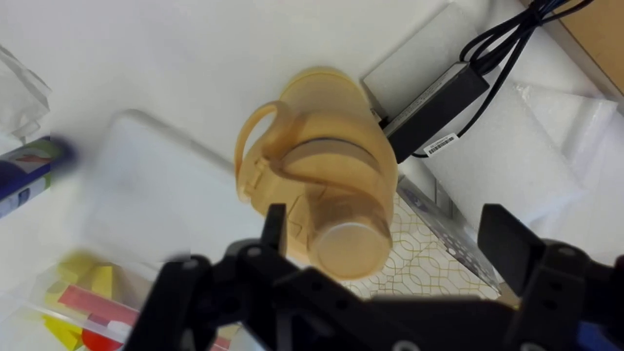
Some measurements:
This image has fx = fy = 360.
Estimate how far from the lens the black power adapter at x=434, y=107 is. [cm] Approx. 32.5 centimeters
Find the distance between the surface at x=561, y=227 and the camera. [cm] Approx. 46.2 centimeters
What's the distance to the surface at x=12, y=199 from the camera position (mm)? Approx. 334 millimeters
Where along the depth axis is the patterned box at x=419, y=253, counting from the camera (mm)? Approx. 327 millimeters
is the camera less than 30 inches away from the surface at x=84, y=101 Yes
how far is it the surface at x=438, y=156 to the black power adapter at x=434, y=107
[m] Approx. 0.079 meters
